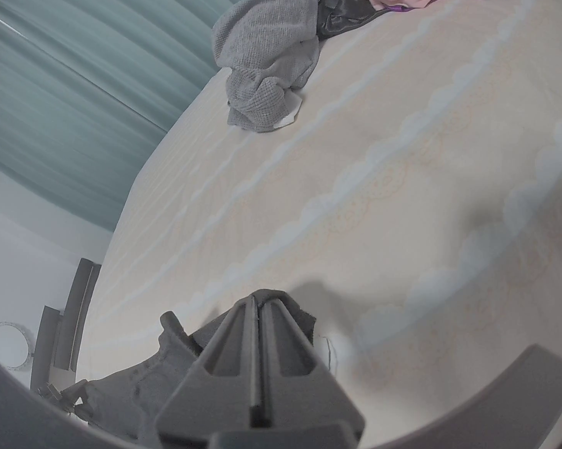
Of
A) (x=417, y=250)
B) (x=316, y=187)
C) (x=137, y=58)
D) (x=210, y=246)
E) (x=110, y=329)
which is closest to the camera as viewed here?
(x=417, y=250)

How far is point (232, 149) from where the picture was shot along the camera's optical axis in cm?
24.9

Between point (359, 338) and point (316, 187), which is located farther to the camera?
point (316, 187)

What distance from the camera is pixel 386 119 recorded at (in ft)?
0.393

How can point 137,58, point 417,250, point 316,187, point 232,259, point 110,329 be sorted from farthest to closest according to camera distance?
1. point 137,58
2. point 110,329
3. point 232,259
4. point 316,187
5. point 417,250

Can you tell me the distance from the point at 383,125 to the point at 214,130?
12.66 inches

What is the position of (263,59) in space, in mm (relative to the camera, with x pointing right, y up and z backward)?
(-14, 176, -170)

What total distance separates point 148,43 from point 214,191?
4.591ft

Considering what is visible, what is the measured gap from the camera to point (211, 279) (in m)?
0.172

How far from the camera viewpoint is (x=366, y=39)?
162 millimetres

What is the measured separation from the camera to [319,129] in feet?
0.521

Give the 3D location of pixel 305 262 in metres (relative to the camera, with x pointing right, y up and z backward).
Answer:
(0.015, -0.023, -0.124)

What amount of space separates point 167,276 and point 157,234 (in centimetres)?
13.3

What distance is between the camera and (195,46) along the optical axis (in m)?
0.867

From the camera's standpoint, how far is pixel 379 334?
85 millimetres

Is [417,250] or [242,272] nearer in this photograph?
[417,250]

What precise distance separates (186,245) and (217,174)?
0.099m

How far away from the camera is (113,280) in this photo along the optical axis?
0.453m

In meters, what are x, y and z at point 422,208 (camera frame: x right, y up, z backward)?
(0.072, 0.006, -0.091)

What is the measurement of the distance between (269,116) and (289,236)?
124 millimetres

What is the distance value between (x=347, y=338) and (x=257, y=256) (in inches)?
3.24

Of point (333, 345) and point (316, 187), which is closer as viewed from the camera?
point (333, 345)

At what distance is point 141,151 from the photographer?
1.317 m
